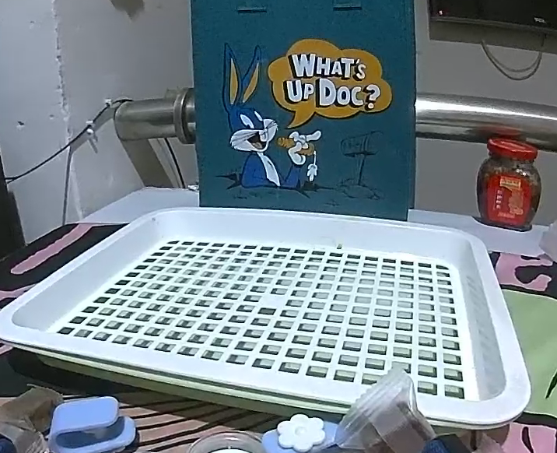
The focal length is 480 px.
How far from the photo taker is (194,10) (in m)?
0.521

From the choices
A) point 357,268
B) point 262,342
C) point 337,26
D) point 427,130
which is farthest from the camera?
point 427,130

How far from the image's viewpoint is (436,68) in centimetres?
153.6

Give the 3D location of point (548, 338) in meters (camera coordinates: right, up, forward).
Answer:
(0.199, -0.072, 0.302)

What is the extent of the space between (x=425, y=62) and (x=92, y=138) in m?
1.270

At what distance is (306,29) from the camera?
520 millimetres

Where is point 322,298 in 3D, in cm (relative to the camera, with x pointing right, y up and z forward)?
(3.2, -5.1, 34.3)

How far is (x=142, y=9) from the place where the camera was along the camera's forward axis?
2.400ft

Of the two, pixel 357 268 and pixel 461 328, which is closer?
pixel 461 328

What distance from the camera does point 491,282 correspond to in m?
0.310

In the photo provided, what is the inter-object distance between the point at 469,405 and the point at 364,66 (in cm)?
40.4

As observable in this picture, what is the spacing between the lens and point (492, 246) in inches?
19.13

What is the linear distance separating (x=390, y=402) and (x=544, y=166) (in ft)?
5.291

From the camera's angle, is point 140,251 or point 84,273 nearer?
point 84,273

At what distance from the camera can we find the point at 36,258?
0.452 metres

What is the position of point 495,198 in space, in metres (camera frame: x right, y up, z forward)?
(0.262, 0.040, 0.536)

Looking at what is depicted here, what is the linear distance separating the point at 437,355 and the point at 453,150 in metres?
1.441

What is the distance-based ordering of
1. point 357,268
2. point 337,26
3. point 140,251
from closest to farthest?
point 357,268 < point 140,251 < point 337,26

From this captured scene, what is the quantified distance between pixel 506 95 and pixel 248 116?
4.238ft

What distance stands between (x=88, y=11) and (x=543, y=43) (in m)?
1.463

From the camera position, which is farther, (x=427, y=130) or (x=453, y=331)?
(x=427, y=130)

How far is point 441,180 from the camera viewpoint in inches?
63.62

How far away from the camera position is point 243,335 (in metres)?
0.293
